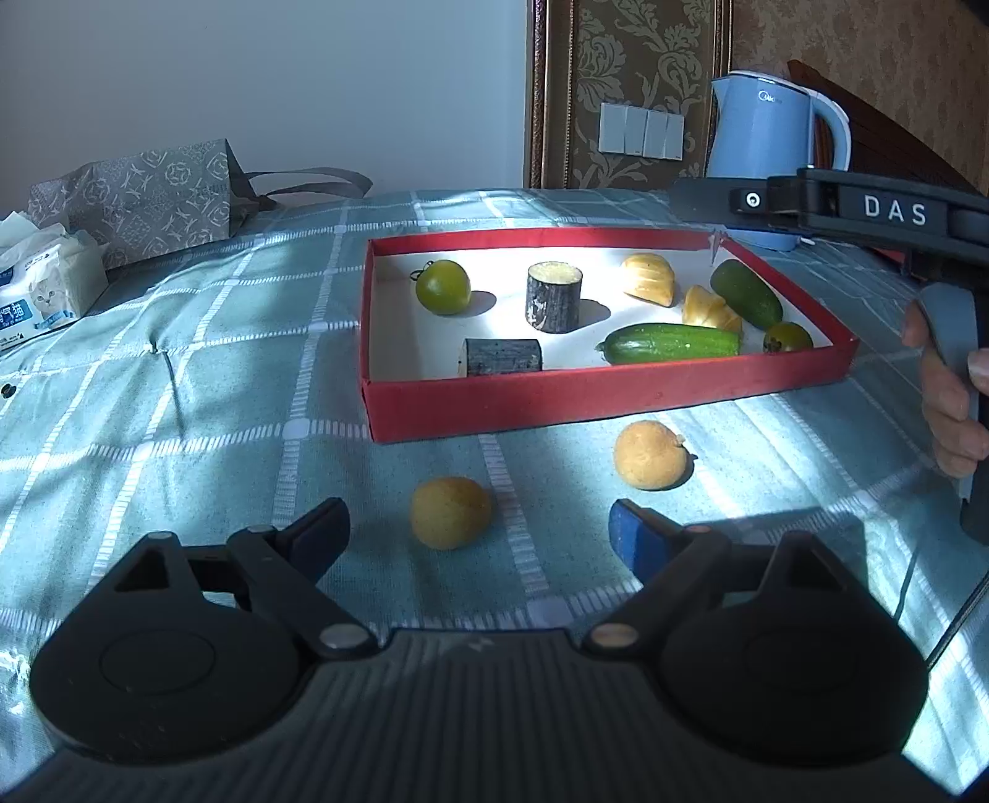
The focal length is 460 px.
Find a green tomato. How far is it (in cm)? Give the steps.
Location: (442, 286)
Edge pixels: (437, 260), (447, 316)
Size in pixels = √((447 − 437)² + (316 − 260)²) = 57 px
Real size ≈ 3.6 cm
Depth = focal length × real size ÷ size in pixels = 460 × 3.6 ÷ 57 = 29.1 cm
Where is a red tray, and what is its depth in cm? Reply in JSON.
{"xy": [593, 402], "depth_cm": 20.6}
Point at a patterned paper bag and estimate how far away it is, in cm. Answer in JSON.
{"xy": [143, 198], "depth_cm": 37.4}
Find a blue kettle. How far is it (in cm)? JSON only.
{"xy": [766, 142], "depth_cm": 42.6}
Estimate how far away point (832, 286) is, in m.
0.403
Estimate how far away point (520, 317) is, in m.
0.288
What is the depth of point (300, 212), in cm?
52.1
